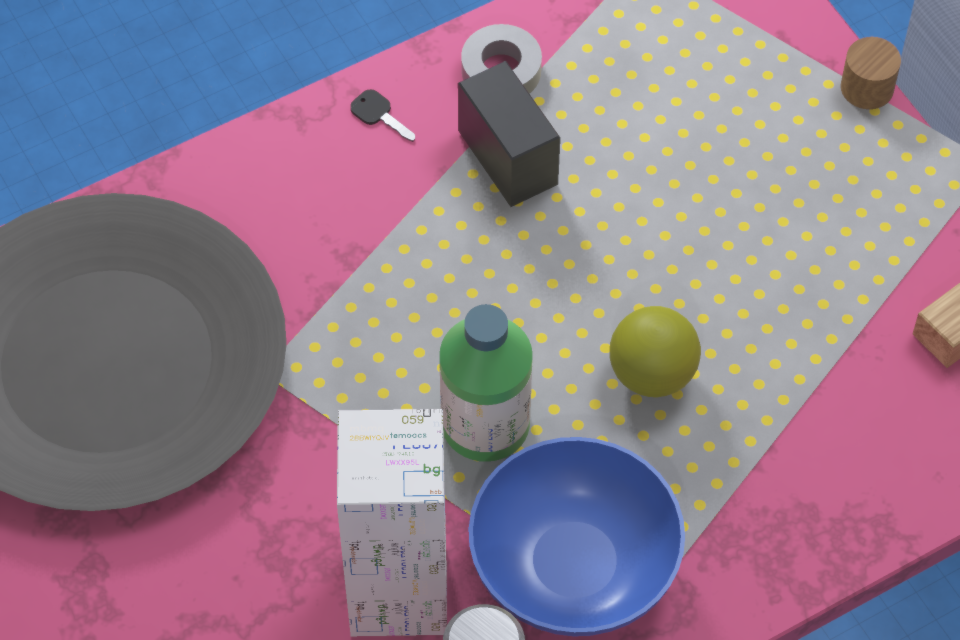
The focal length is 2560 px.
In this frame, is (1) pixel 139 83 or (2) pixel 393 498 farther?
(1) pixel 139 83

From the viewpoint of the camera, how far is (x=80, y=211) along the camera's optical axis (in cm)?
194.8

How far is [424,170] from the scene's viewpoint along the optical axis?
199.2 centimetres

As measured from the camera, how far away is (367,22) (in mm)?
3212

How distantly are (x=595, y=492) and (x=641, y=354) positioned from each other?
0.10 m

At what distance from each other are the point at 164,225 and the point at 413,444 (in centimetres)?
39.7

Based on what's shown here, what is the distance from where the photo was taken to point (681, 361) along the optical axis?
184.2cm

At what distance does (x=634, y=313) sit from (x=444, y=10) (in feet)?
4.67

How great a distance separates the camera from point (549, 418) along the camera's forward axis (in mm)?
1879

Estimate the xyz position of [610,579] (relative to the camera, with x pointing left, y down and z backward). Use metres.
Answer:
(-0.092, 0.183, -1.809)

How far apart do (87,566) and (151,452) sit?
9.7cm

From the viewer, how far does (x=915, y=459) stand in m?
1.86

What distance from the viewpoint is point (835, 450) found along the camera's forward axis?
6.125 feet

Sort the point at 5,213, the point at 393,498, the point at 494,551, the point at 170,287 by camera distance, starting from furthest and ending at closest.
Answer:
the point at 5,213 > the point at 170,287 > the point at 494,551 > the point at 393,498

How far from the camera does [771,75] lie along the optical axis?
80.22 inches

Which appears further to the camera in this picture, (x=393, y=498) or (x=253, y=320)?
(x=253, y=320)

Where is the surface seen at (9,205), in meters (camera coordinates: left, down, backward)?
(0.564, -0.137, -3.071)
